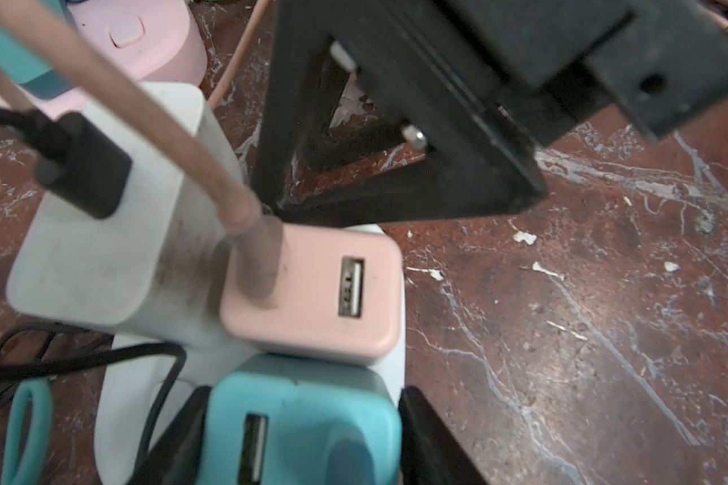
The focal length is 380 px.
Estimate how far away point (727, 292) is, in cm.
14.8
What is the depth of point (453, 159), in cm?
7.8
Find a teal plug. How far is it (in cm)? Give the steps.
Pixel: (302, 434)
Edge pixels: (204, 434), (399, 458)
Apparent span = √((399 − 204)² + (458 − 434)²) = 196 px
Physical span ≈ 3.7 cm
Depth = focal length × physical span / apparent span = 380 × 3.7 / 196 = 7.2 cm
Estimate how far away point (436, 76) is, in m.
0.07
